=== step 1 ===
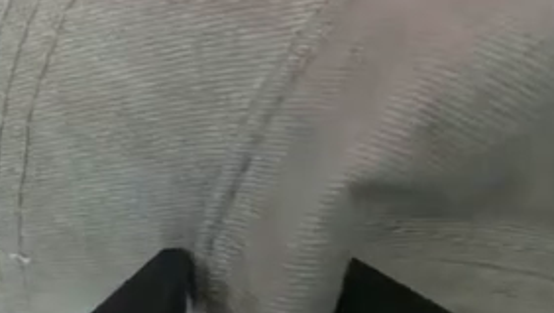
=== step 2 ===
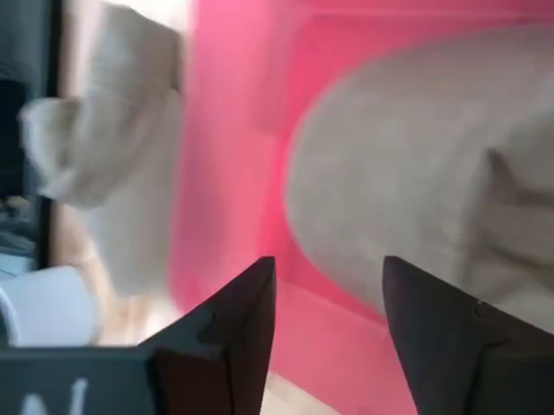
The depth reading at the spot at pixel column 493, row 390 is 5.4 cm.
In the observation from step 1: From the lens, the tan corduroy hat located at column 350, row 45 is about 10.3 cm away.
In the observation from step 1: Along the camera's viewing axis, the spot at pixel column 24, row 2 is 11.8 cm out.
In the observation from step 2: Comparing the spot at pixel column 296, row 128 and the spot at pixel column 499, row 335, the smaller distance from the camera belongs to the spot at pixel column 499, row 335.
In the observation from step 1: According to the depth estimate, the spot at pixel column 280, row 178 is 10.5 cm from the camera.
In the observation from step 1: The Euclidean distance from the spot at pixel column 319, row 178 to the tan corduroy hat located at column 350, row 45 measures 2.1 cm.
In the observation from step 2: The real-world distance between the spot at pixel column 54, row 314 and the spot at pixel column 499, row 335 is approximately 41.8 cm.
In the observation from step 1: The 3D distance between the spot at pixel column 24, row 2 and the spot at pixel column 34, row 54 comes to 1.0 cm.
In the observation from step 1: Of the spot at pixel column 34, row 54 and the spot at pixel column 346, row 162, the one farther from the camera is the spot at pixel column 34, row 54.
